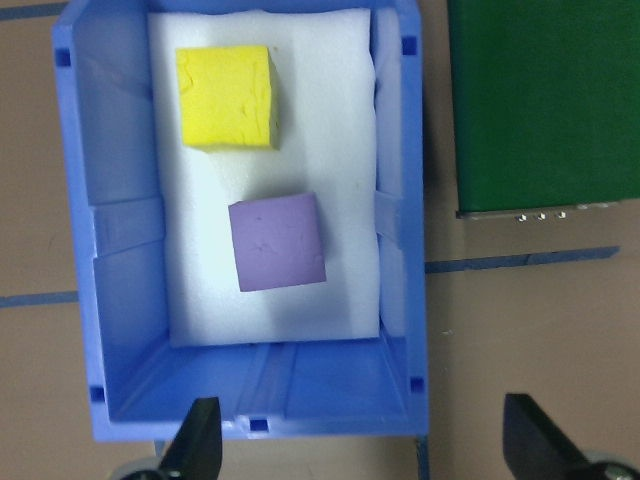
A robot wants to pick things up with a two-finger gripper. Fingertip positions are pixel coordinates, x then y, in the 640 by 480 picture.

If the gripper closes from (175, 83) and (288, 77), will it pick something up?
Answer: Yes

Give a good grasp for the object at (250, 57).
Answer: [[177, 106], [291, 103]]

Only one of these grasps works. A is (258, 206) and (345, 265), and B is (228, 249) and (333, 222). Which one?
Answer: B

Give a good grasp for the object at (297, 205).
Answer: [[226, 245], [335, 231]]

